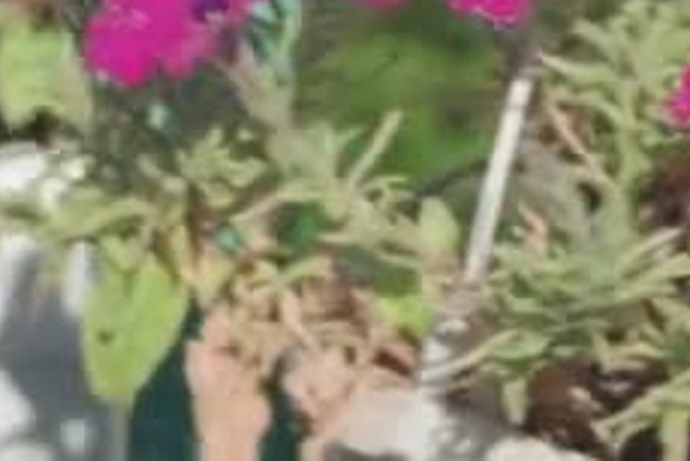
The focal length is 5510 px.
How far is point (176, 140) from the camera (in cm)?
127.3
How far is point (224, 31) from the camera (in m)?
1.263
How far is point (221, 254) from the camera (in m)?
1.279
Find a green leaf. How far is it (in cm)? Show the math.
Pixel: (131, 326)
Endpoints: (106, 399), (152, 257)
Apparent span = sqrt((152 - 106)^2 + (399 - 257)^2) = 149 px
Physical span ≈ 3.5 cm
Depth = focal length * physical span / apparent span = 5510 * 3.5 / 149 = 129.4 cm
